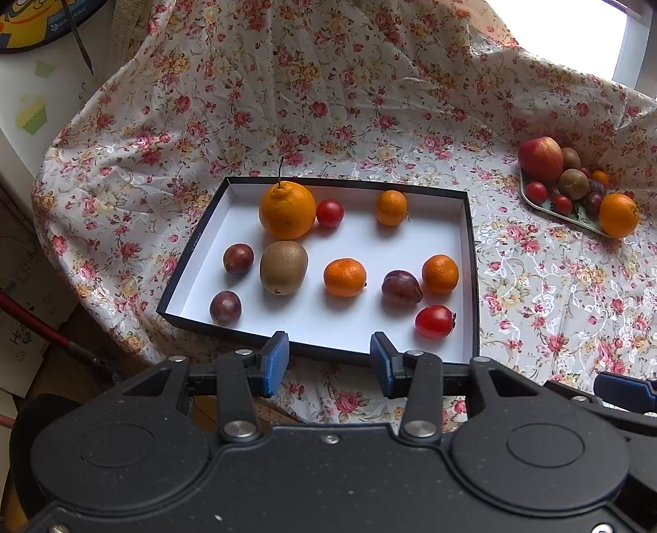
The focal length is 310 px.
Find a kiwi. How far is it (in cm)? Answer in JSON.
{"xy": [283, 267], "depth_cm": 30.6}
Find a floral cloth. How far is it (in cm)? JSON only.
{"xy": [328, 103], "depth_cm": 42.6}
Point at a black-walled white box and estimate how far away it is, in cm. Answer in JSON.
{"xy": [465, 213], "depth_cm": 33.7}
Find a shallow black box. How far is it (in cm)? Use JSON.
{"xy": [369, 239], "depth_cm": 36.4}
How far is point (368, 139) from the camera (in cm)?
45.4
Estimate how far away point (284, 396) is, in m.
0.284
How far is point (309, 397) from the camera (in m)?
0.281
